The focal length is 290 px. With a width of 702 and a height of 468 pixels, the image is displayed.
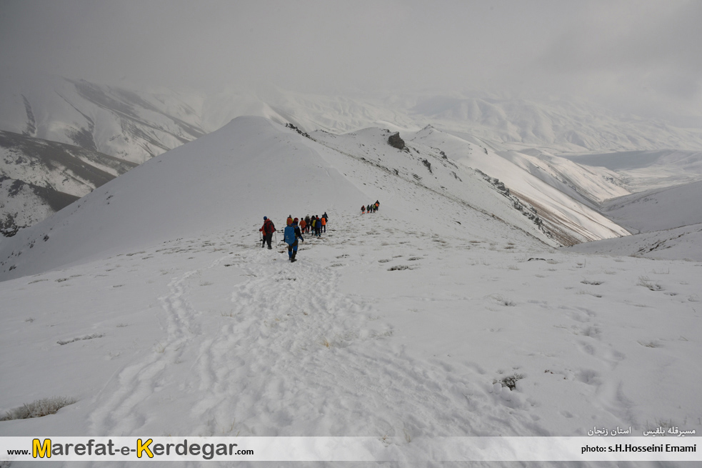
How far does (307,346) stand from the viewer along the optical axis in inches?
225

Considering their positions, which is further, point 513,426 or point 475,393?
point 475,393

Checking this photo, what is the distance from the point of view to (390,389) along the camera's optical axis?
4172 mm

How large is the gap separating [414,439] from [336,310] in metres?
4.33

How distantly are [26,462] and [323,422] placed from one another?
3.15 meters

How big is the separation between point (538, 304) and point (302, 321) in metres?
5.50

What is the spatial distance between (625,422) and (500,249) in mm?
12996

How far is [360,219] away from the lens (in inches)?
966

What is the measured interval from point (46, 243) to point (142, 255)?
4060 centimetres

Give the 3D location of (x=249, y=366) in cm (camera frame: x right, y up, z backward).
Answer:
(-177, -232, -502)

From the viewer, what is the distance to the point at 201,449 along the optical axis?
10.7 ft

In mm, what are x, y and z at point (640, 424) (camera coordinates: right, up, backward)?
(3065, -2013, -3043)

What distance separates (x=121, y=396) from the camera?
4.12 meters

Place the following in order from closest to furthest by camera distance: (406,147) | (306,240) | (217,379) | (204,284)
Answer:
(217,379) < (204,284) < (306,240) < (406,147)

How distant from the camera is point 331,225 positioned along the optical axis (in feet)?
75.9

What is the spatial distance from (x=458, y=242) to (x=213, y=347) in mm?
15501

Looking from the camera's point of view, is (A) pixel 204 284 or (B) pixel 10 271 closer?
(A) pixel 204 284

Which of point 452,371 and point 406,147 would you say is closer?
point 452,371

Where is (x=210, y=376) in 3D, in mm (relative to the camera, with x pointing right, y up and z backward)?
(-2298, -2333, -4691)

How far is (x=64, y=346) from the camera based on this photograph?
18.7ft

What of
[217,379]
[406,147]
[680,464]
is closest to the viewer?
[680,464]

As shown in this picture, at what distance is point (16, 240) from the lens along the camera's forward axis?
51.5m

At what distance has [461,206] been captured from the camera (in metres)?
43.7
